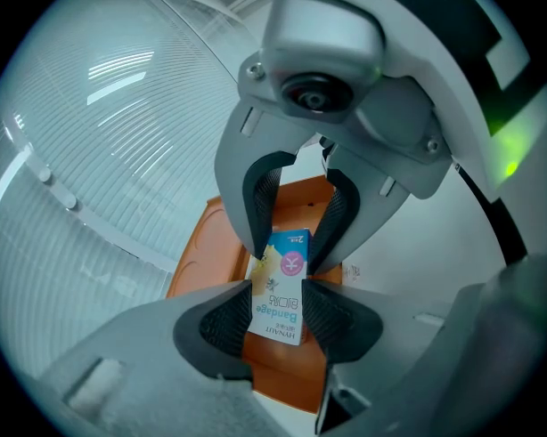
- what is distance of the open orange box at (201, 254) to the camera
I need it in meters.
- Roughly 0.192 meters from the viewpoint.
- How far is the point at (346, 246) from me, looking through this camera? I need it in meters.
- It's roughly 0.101 meters from the lens.
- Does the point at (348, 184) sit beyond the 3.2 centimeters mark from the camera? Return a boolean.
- true
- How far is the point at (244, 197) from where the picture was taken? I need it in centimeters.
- About 9.7 centimeters.
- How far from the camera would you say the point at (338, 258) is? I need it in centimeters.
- The depth is 10.8 centimeters.
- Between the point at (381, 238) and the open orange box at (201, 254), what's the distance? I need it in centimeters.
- Looks like 25.4 centimeters.
